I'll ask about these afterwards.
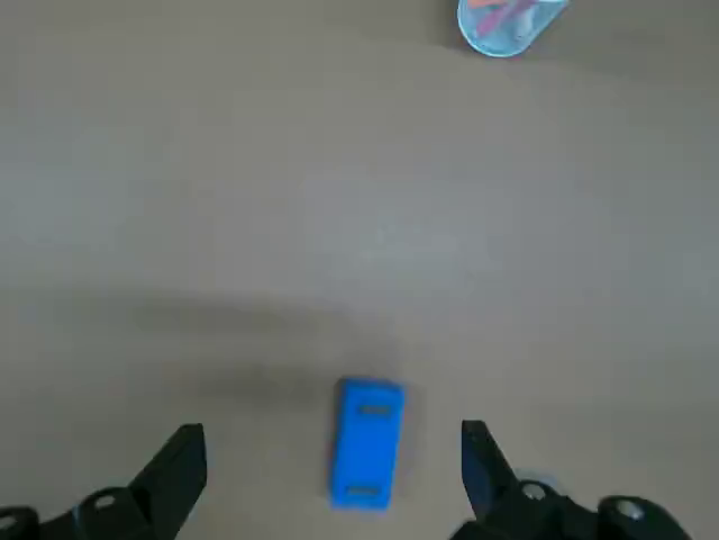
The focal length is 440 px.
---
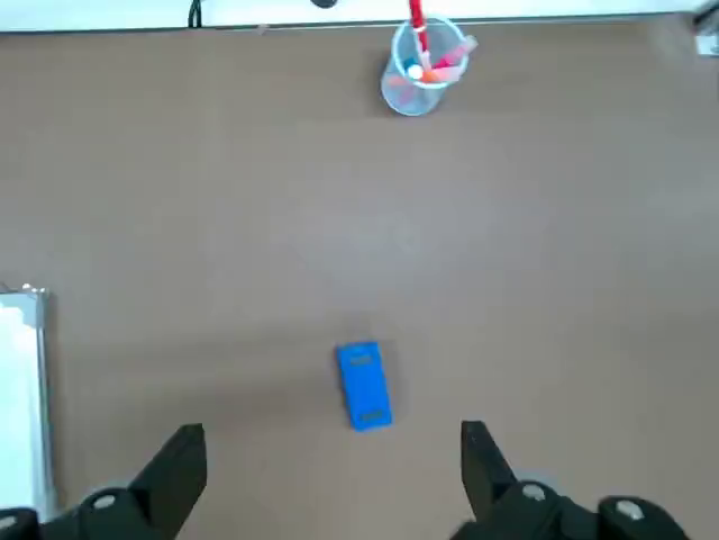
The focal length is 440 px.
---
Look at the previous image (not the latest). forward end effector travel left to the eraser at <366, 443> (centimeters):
20.9
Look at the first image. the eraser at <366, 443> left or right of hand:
right
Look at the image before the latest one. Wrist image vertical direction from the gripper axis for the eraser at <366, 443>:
down
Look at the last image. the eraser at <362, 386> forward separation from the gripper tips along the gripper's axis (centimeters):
38.8
